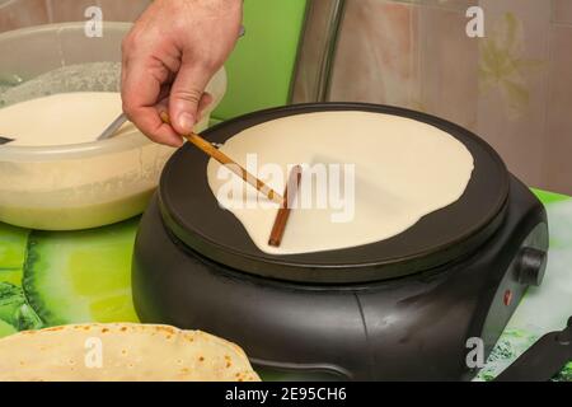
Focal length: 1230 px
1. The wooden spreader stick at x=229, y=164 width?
0.8 centimeters
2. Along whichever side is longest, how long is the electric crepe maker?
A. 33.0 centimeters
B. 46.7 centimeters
A.
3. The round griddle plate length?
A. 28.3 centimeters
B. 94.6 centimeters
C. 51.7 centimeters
A.
